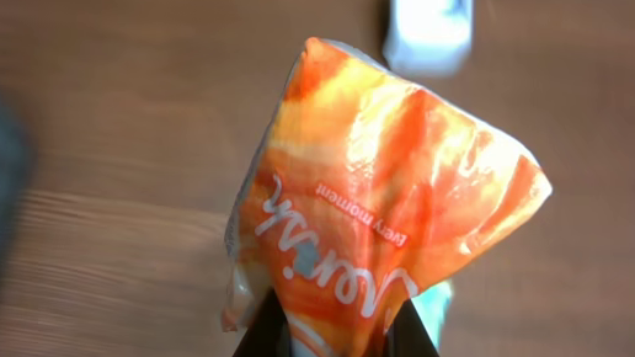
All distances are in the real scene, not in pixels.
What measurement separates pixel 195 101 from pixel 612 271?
51.6cm

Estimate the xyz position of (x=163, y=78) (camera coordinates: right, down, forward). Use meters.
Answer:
(-0.178, -0.116, 0.456)

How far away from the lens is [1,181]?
351mm

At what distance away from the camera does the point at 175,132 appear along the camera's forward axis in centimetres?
43.9

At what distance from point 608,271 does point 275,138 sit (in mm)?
513

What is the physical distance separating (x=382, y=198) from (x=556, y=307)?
1.487 feet

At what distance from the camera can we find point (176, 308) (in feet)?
1.277

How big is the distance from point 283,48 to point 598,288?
1.504ft

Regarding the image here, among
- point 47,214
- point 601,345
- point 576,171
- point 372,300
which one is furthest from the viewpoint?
point 576,171

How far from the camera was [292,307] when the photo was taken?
0.262 feet

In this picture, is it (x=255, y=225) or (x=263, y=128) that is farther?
(x=263, y=128)

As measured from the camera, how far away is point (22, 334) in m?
0.366

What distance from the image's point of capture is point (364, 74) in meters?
0.093

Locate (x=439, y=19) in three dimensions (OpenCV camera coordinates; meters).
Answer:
(0.138, -0.180, 0.448)

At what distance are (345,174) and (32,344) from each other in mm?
416

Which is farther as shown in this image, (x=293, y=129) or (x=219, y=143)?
(x=219, y=143)

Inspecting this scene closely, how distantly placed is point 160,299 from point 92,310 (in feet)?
0.205

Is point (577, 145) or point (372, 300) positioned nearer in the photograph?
point (372, 300)

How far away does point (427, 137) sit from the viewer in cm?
8.8

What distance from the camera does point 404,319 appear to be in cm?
7.4

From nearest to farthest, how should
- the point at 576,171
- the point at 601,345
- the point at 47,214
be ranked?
the point at 47,214 < the point at 601,345 < the point at 576,171

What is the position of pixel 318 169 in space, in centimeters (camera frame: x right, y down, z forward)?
(0.0, -0.2, 8.7)

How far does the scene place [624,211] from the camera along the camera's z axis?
0.481m
